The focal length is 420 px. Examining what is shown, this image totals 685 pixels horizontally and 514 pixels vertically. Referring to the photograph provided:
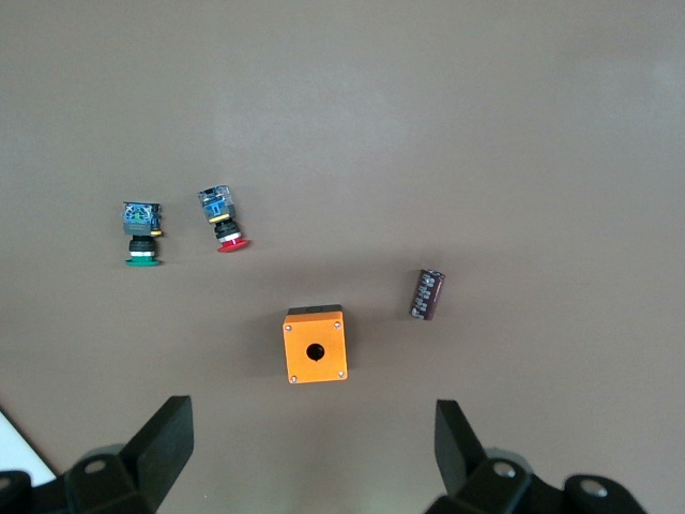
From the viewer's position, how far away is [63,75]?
0.491 m

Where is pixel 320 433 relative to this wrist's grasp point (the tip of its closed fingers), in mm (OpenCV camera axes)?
(-24, 190, 427)

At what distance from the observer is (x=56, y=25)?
48.0 centimetres

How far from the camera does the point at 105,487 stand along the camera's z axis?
0.099 m

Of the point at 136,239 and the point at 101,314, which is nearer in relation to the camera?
the point at 136,239

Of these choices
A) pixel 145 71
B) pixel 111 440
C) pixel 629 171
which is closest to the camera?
pixel 145 71

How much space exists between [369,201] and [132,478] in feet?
1.471

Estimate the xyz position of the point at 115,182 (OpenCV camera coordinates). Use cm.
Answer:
(-28.9, -9.5, 51.6)

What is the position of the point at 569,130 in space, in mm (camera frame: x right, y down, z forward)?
(284, -162, 519)

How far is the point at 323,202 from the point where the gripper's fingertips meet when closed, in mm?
388

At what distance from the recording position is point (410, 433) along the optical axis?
23.39 inches

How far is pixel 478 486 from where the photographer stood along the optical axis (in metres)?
0.099

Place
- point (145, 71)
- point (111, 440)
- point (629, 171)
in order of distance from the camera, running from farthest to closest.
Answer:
point (111, 440)
point (629, 171)
point (145, 71)

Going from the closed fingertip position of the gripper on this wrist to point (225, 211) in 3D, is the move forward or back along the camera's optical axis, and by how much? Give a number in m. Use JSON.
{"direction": "forward", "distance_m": 0.331}

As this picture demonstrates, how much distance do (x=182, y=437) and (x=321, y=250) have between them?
405 mm

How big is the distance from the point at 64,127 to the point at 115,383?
34.0 centimetres

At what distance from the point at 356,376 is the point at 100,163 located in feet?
1.417

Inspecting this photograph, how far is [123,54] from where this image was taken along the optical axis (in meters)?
0.488

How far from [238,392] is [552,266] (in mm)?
463

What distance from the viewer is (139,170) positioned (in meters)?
0.514

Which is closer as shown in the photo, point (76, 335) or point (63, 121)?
point (63, 121)

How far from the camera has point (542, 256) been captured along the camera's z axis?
54.9cm

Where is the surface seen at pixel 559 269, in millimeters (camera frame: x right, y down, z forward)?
(287, 14, 553)

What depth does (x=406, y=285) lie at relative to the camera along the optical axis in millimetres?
552

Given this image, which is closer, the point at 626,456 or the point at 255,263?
the point at 255,263

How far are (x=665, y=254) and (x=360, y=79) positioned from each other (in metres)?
0.468

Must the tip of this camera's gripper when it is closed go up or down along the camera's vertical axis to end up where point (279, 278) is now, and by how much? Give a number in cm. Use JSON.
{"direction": "up", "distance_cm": 3.3}
